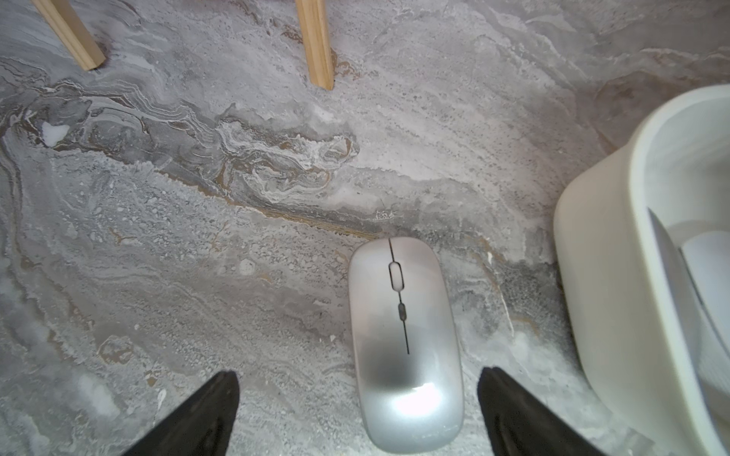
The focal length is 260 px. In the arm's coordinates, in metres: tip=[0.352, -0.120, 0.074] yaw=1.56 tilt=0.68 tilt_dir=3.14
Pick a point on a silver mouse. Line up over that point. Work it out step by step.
Silver mouse: at (405, 339)
Going straight down, the gripper lands at: (359, 353)
Offset right in the picture: about 0.024 m
Offset up in the picture: about 0.006 m
Picture right, in the arm's axes = (cos(yaw), sin(yaw)) = (cos(1.56), sin(1.56)) = (0.011, 1.000)
Picture up, in the arm's axes = (-sin(yaw), cos(yaw)) = (-1.000, 0.011)
Move = offset right * picture right + offset up * picture up = 0.024 * (0.011, 1.000) + 0.006 * (-1.000, 0.011) = (-0.006, 0.024) m
Goal = tip + move = (0.352, -0.120) + (-0.006, 0.024) = (0.346, -0.096) m
Length of the move = sqrt((-0.006)^2 + 0.024^2) = 0.025 m
Lined up to begin with (within 0.02 m)? 0.025 >= 0.02, so no
